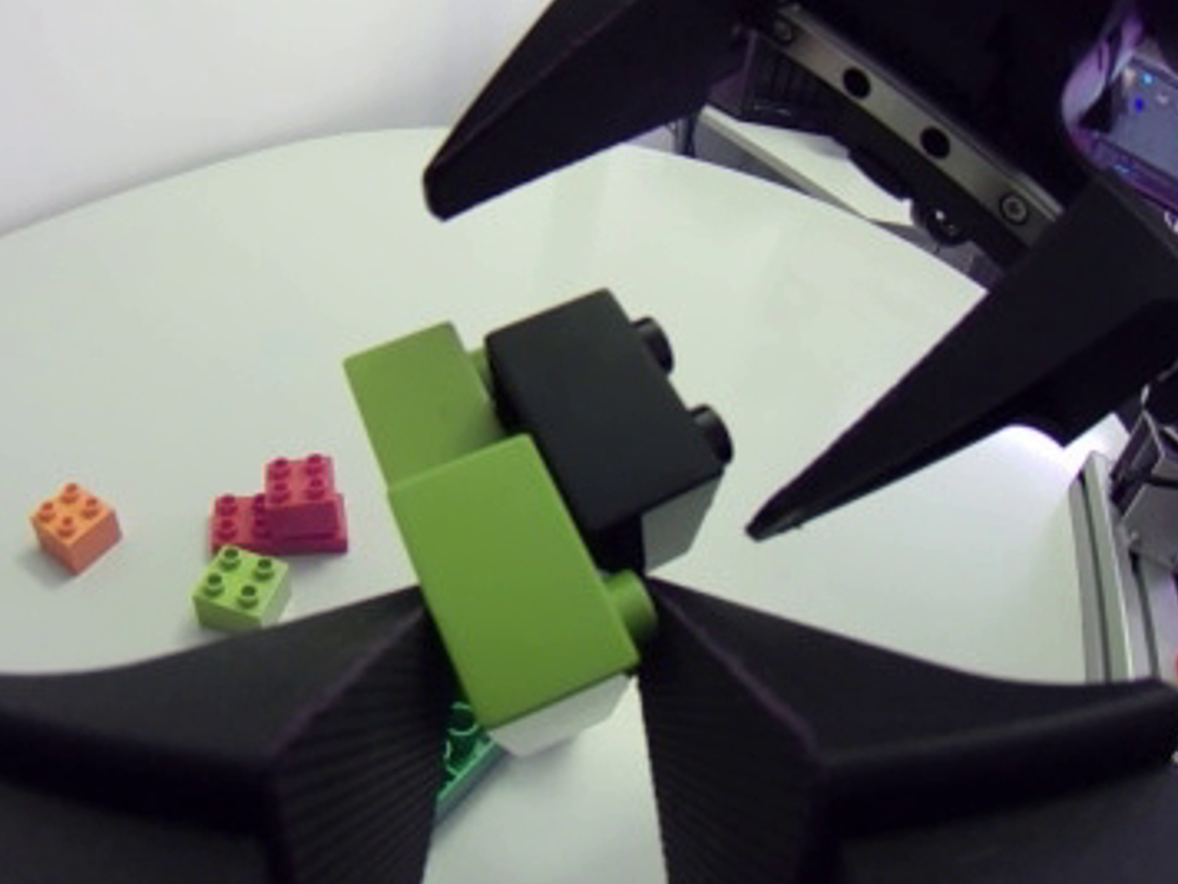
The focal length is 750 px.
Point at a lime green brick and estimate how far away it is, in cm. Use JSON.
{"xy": [537, 620], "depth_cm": 8.5}
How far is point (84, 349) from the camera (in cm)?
42.6
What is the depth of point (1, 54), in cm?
48.2
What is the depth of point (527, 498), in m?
0.092
